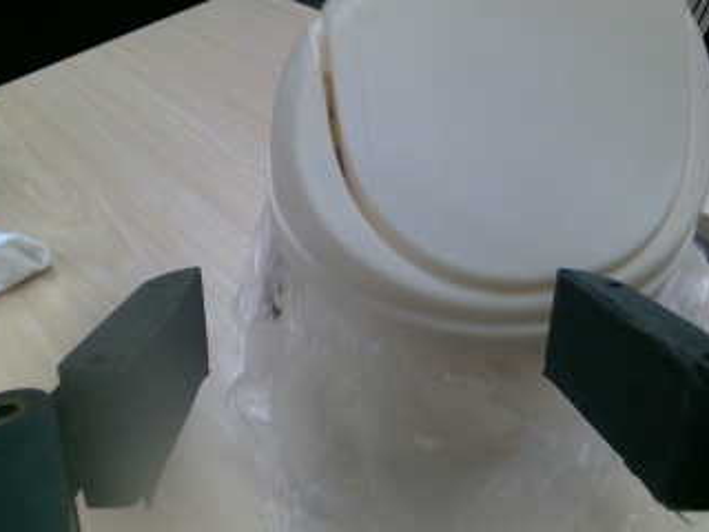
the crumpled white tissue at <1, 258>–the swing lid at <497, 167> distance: 285 millimeters
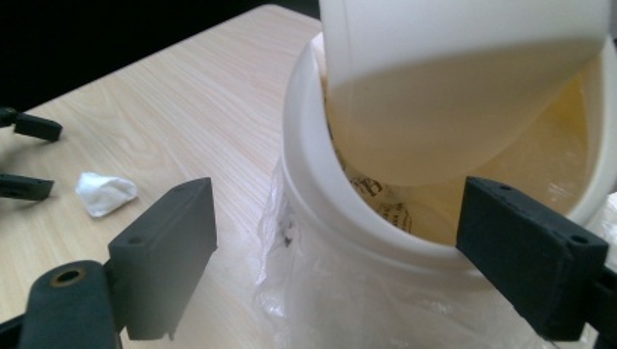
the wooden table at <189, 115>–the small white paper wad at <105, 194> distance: 145 millimeters
